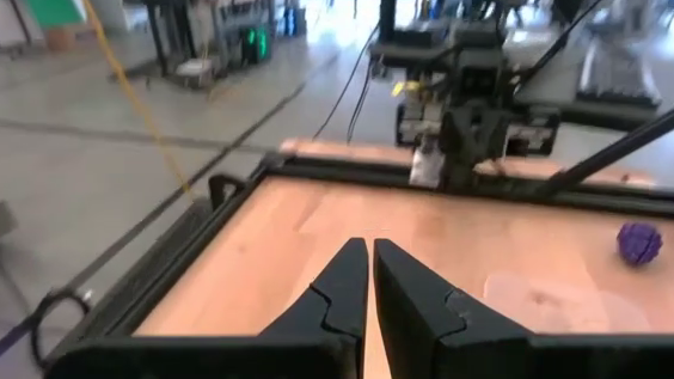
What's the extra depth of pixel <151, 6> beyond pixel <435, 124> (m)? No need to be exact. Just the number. 3.4
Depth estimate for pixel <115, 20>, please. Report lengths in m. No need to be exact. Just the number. 5.2
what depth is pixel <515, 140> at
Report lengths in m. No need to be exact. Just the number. 0.5
